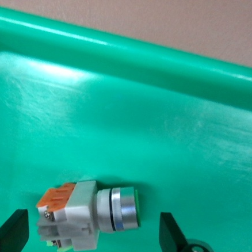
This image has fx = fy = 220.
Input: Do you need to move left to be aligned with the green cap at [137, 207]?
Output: nope
